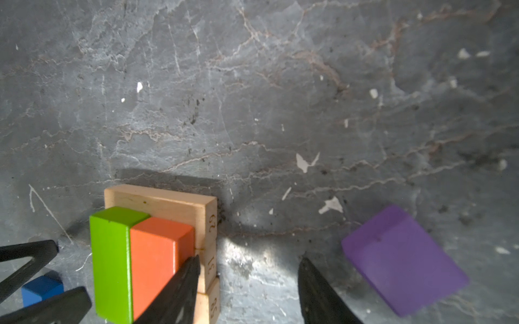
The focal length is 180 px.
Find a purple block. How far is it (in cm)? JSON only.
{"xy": [392, 251], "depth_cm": 7.2}
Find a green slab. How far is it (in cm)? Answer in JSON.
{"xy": [112, 222], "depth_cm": 9.7}
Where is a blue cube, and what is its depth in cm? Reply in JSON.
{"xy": [44, 287], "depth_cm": 16.2}
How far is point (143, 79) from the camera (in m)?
0.116
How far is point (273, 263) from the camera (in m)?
0.103
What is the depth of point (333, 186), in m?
0.090
